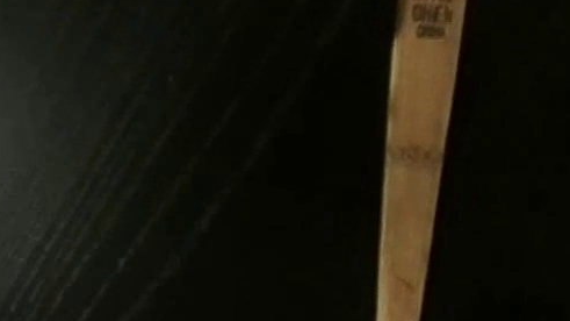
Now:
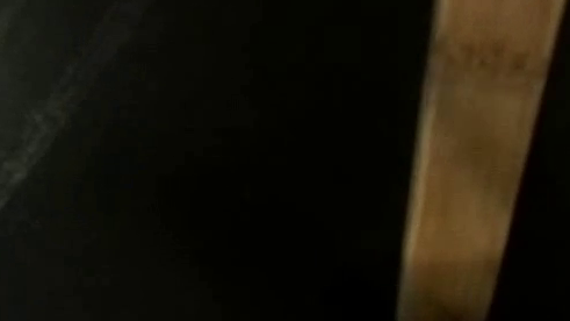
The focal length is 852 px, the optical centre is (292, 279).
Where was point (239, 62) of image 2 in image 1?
[310, 166]
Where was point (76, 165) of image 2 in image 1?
[230, 220]
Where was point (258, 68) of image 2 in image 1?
[319, 169]
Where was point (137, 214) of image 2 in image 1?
[260, 243]
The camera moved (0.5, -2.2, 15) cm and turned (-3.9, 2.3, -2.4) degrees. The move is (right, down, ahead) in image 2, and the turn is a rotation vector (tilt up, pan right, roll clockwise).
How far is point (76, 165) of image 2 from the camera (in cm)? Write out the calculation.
Match in image 1: (230, 220)
Lens distortion: small
Without the rotation = (230, 220) rotated by (3.9, -2.3, 2.4) degrees = (199, 158)
Disparity in x = 199 - 76 = 123 px
Pixels from centre = 199 - 292 = -93 px
Depth = (focal length * move right - pixels from centre * move ahead) / disparity = (852 * 0.5 - (-93) * 15) / 123 = (426 - (-1395)) / 123 = 1821 / 123 = 14.8 cm
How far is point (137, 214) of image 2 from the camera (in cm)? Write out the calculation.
Match in image 1: (260, 243)
Lens distortion: small
Without the rotation = (260, 243) rotated by (3.9, -2.3, 2.4) degrees = (228, 182)
Disparity in x = 228 - 137 = 91 px
Pixels from centre = 228 - 292 = -64 px
Depth = (focal length * move right - pixels from centre * move ahead) / disparity = (852 * 0.5 - (-64) * 15) / 91 = (426 - (-960)) / 91 = 1386 / 91 = 15.2 cm
